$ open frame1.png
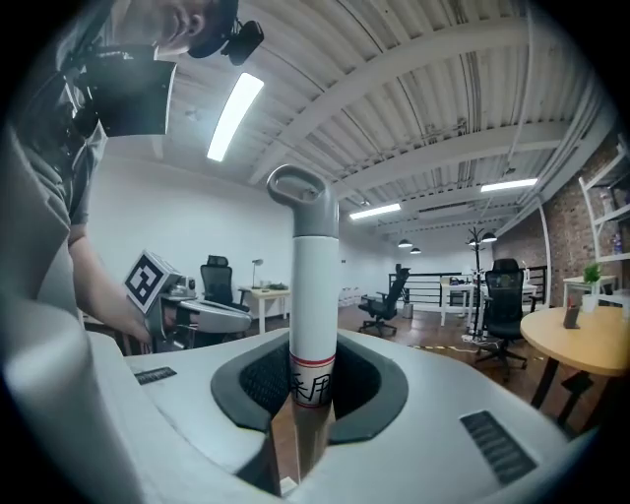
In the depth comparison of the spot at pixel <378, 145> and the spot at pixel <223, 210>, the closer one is the spot at pixel <378, 145>.
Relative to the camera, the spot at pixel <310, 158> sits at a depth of 8 ft.
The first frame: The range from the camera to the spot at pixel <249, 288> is 8 ft.
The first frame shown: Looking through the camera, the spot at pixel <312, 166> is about 10 ft away.
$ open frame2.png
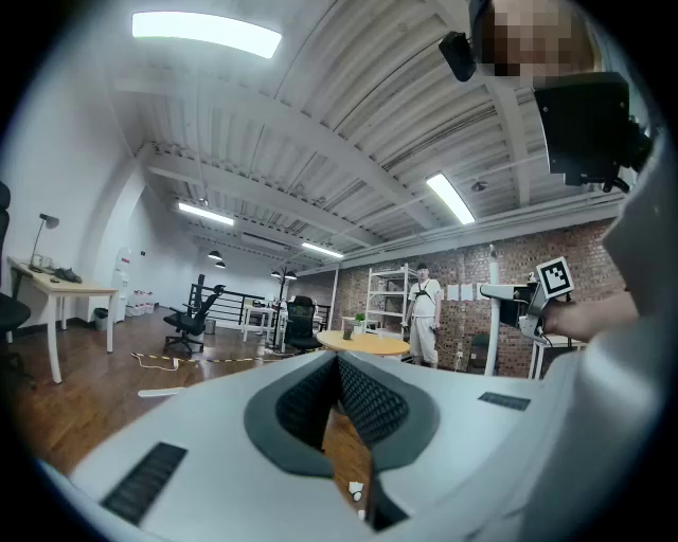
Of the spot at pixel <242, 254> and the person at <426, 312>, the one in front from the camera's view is the person at <426, 312>.
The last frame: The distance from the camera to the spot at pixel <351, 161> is 7 ft.
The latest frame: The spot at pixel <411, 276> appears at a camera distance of 13 ft.
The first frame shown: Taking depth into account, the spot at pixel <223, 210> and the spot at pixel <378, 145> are 11 ft apart.
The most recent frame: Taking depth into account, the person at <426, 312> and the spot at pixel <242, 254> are 24 ft apart.
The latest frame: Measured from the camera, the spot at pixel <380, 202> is 11 ft away.
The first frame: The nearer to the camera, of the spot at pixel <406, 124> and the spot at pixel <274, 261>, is the spot at pixel <406, 124>.
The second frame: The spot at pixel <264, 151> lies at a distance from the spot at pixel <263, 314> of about 15 ft.
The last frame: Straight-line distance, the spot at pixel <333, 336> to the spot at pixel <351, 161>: 8 ft.
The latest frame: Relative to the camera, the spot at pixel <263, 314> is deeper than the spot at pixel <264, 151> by 8 ft.
